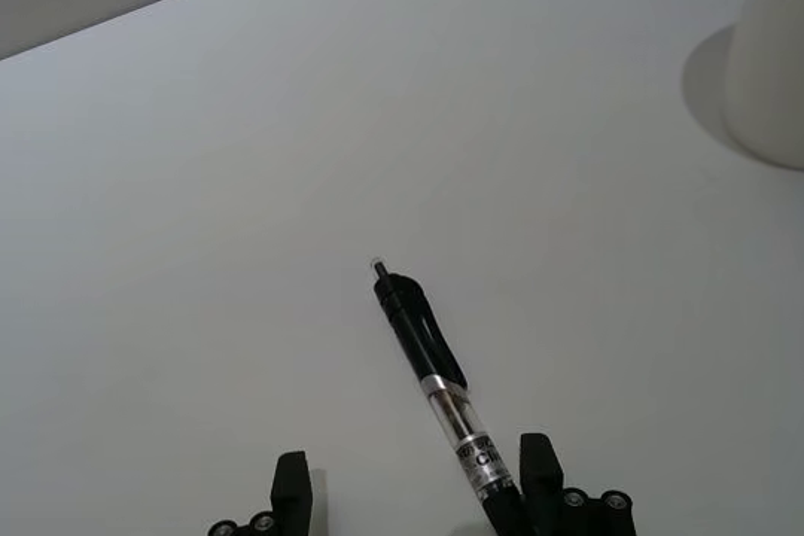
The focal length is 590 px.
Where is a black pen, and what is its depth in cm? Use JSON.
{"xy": [399, 295], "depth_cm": 20.8}
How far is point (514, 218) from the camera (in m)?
0.230
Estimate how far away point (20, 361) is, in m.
0.225
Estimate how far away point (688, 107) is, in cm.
24.7
